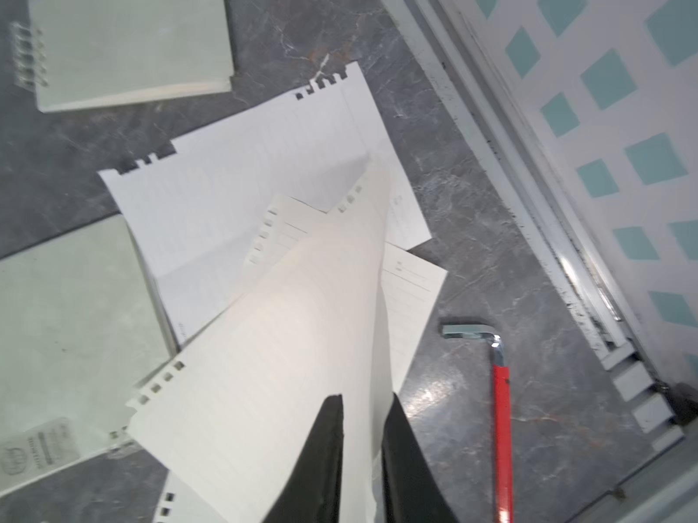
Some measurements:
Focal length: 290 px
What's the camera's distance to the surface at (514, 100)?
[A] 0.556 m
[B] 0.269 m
[B]
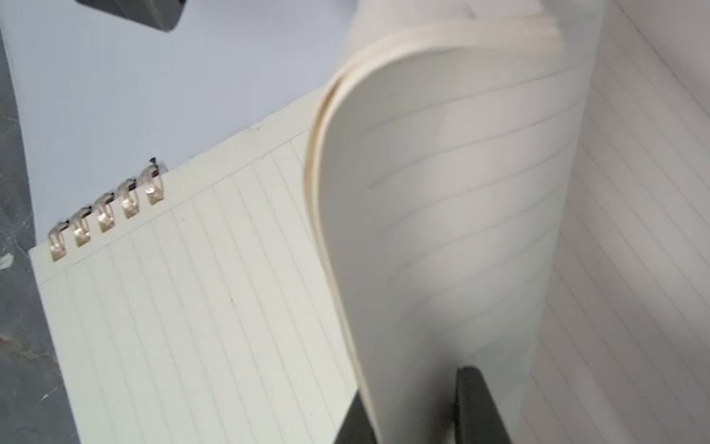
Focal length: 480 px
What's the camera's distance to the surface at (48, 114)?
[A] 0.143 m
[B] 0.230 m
[B]
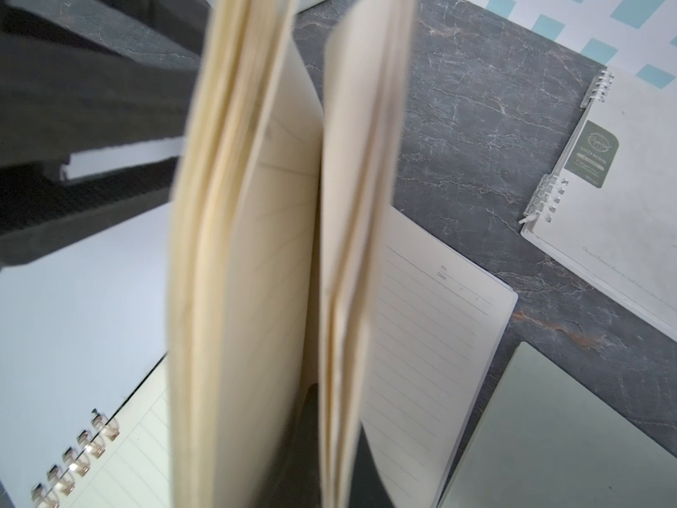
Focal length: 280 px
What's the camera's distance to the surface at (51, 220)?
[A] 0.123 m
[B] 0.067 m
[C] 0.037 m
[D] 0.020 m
[B]
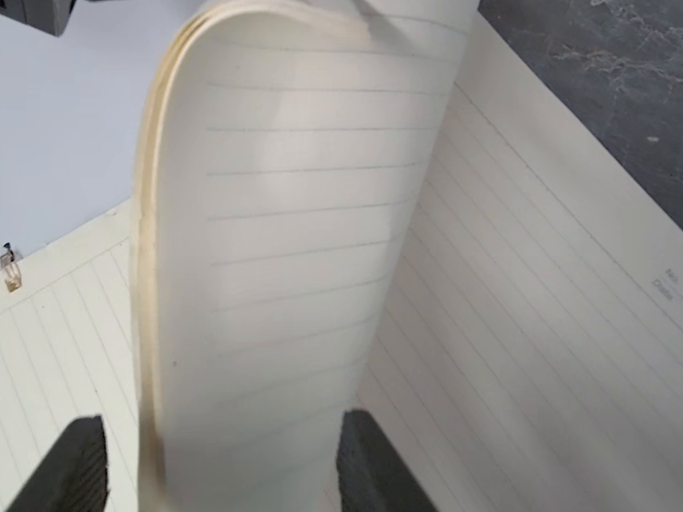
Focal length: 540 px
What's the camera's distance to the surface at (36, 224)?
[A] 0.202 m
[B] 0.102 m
[A]
